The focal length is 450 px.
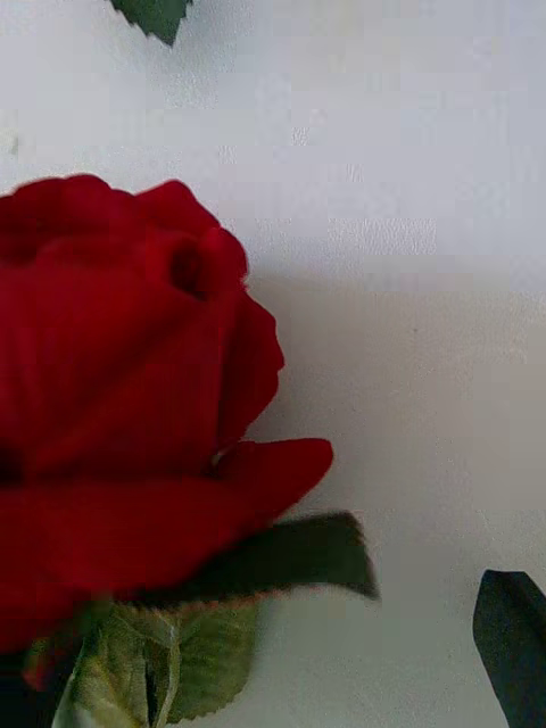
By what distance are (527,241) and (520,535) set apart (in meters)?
0.070

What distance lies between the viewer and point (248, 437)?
11.1cm

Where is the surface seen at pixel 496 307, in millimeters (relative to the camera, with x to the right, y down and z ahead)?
(54, -14, 105)

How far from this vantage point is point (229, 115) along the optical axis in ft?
0.363

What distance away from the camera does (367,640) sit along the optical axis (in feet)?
0.355

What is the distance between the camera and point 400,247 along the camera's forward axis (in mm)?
107

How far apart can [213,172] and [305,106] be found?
0.091ft

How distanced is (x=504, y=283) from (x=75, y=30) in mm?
125

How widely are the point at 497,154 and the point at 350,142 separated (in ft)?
0.114

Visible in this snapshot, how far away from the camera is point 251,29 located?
0.361 feet

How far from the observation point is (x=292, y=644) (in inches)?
4.32

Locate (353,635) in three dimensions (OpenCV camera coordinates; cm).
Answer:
(2.1, 6.6, 10.8)

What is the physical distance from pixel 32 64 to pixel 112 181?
0.038 meters

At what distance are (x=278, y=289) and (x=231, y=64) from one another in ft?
0.190

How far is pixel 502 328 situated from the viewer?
0.345 feet

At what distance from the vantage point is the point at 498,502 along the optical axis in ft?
0.346

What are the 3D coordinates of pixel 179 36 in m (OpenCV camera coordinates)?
(-0.022, -0.083, 0.111)

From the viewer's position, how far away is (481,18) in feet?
0.345
